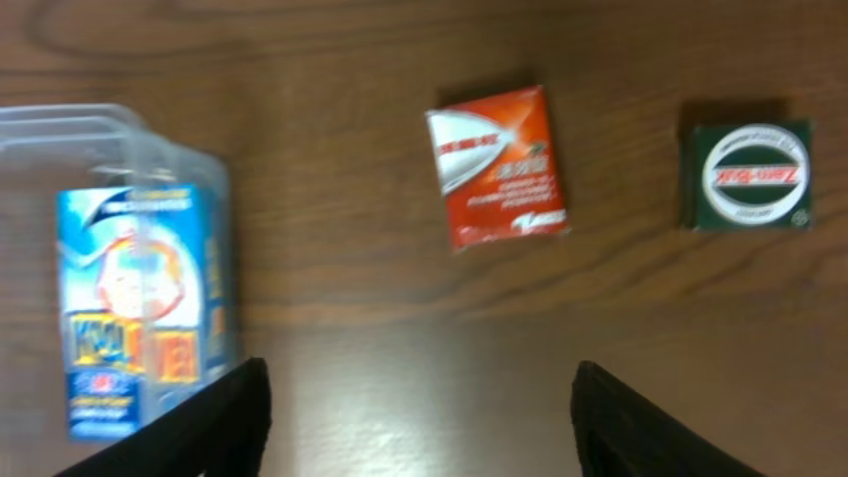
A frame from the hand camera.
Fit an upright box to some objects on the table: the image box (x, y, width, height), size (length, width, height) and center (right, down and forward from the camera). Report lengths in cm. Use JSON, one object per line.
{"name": "dark green box", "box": [681, 122, 133, 109], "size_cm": [6.5, 5.9, 2.7], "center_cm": [18.8, -3.6, 25.8]}

